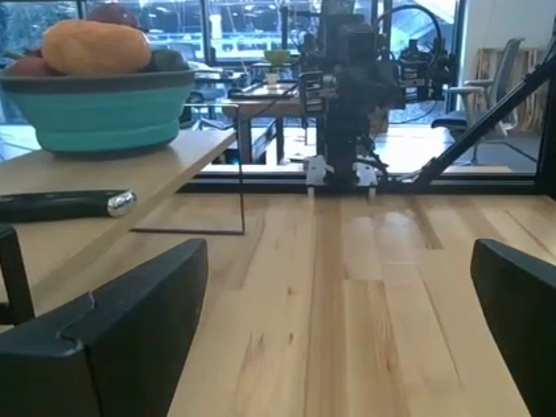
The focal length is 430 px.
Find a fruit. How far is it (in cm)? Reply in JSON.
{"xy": [90, 48], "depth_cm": 36.3}
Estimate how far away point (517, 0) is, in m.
3.60
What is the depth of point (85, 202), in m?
0.27
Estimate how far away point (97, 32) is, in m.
0.37
